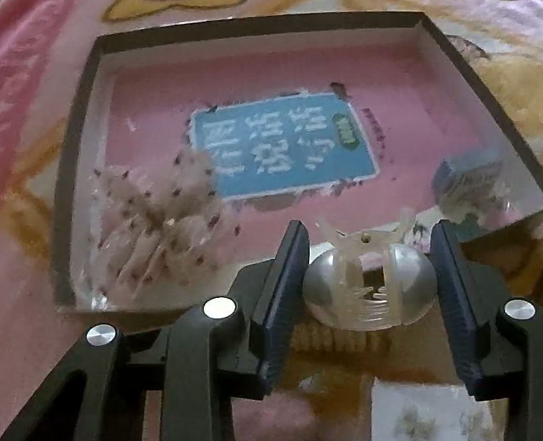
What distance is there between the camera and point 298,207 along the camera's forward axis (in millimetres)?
254

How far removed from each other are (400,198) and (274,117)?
10.8cm

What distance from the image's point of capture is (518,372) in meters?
0.062

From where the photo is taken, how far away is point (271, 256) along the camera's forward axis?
238mm

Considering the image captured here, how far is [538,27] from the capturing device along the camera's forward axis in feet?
1.267

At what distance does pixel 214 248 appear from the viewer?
19.7 cm

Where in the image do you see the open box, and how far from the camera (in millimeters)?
(74, 178), 235 millimeters

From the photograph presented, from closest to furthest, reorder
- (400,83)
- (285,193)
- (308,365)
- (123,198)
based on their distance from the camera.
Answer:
1. (308,365)
2. (123,198)
3. (285,193)
4. (400,83)

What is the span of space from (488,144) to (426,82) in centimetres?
8.4

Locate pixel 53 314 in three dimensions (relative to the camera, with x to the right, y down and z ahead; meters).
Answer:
(-0.134, 0.062, 0.215)

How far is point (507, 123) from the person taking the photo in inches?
9.85

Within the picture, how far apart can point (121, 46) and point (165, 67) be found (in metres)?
0.044

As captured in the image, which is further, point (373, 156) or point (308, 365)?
point (373, 156)

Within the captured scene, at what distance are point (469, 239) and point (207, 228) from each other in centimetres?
13.8

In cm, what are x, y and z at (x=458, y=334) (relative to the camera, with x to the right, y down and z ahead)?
(4.0, 2.7, 8.1)

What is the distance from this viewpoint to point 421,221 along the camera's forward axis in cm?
24.7

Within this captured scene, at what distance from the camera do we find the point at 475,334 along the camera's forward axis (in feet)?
0.239

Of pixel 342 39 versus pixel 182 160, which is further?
pixel 342 39
